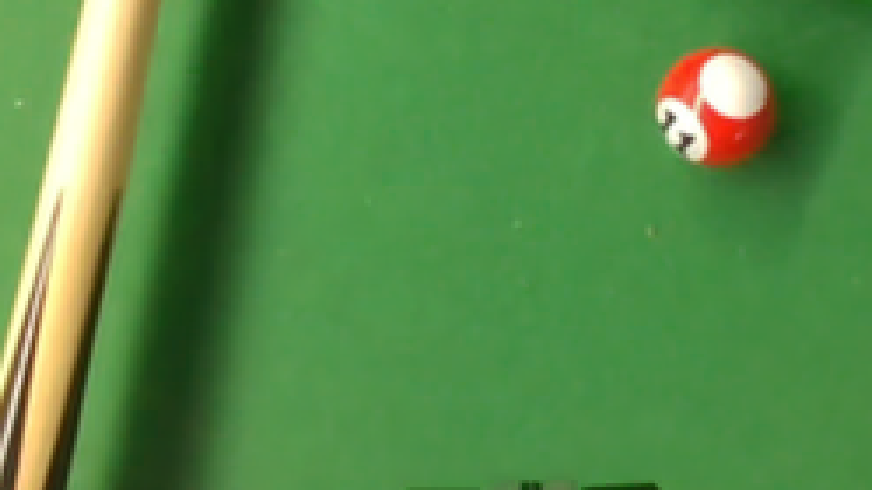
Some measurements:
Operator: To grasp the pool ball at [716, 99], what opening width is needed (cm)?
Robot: Looks like 2.4 centimeters.
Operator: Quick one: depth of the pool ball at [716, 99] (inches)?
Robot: Looks like 12.7 inches.
